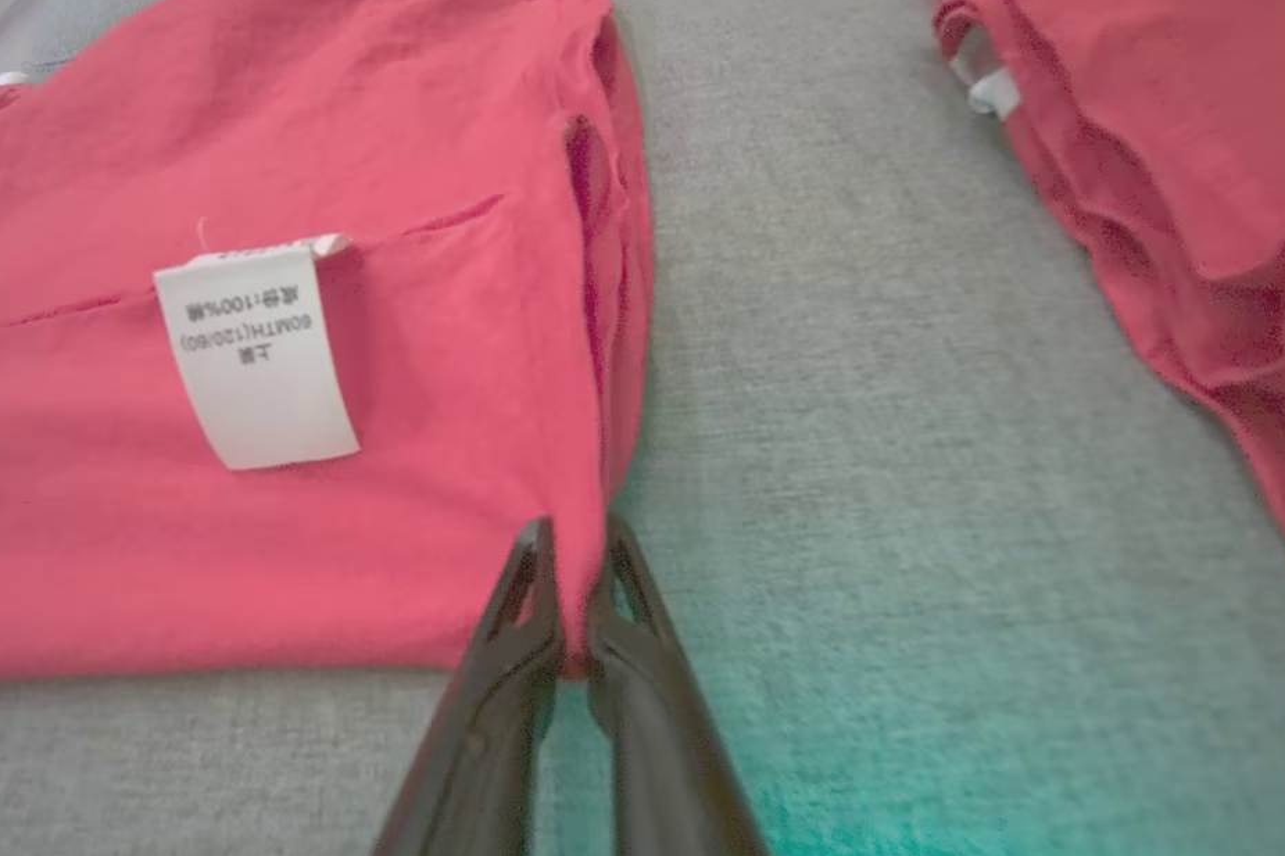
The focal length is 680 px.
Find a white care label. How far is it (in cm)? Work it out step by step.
Location: (240, 297)
Edge pixels: (249, 250), (281, 463)
Span in the image = √((281 − 249)² + (463 − 250)²) = 215 px
Physical span ≈ 3.4 cm
Depth = focal length × physical span / span in the image = 680 × 3.4 / 215 = 10.8 cm
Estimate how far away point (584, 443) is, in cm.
9.9
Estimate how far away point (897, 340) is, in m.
0.120
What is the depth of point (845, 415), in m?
0.113
